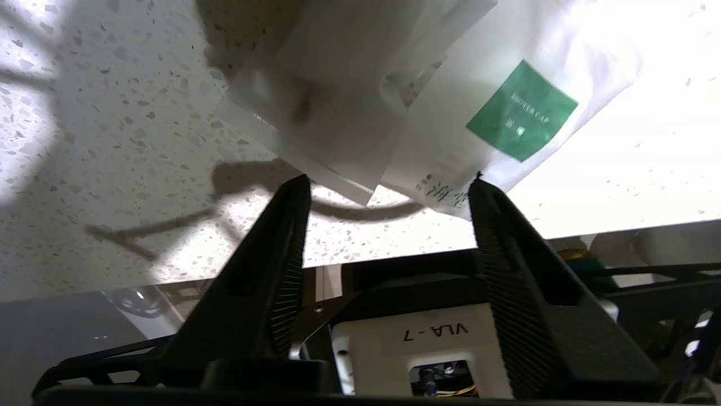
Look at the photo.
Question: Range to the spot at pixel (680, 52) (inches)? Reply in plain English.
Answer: The estimated depth of the spot at pixel (680, 52) from the camera is 6 inches.

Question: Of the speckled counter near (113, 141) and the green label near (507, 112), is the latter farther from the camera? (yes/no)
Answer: No.

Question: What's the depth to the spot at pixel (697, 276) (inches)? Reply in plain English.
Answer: Seen from the camera, the spot at pixel (697, 276) lies at a depth of 14 inches.

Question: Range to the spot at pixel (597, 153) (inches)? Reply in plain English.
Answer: In this image, the depth of the spot at pixel (597, 153) is roughly 7 inches.

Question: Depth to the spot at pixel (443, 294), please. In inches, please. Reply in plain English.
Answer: The distance between the lens and the spot at pixel (443, 294) is 15 inches.

